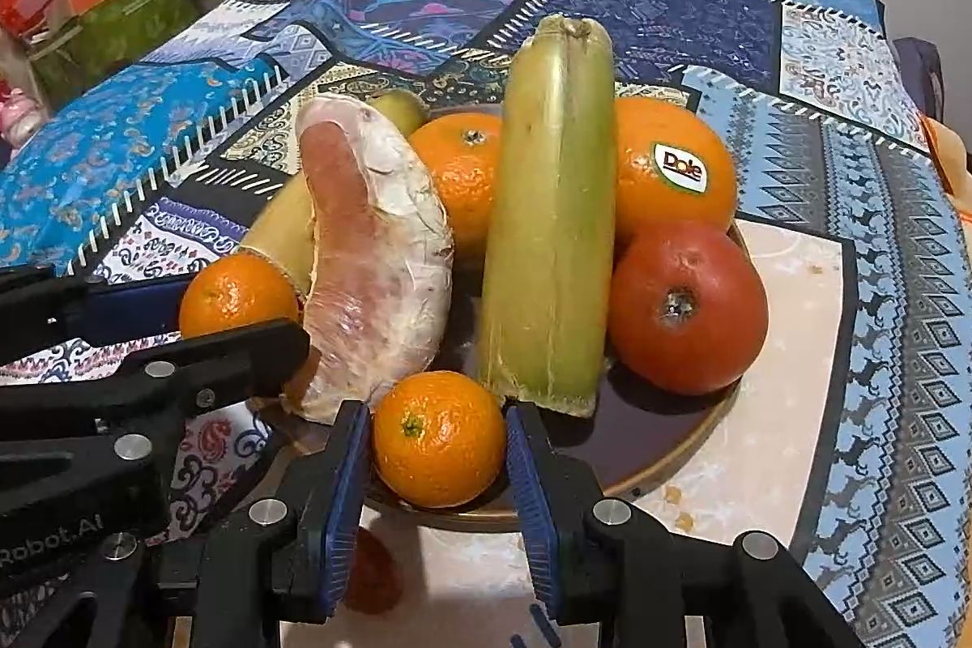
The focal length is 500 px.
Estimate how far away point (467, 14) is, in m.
0.353
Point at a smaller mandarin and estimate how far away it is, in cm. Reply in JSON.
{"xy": [439, 438], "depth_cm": 10.8}
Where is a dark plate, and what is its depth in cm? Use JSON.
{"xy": [674, 457], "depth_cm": 11.8}
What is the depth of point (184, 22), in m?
1.255
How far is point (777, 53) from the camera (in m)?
0.270
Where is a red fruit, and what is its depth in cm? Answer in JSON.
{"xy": [687, 308], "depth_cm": 11.3}
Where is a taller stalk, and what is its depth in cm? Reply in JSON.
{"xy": [554, 214], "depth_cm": 12.3}
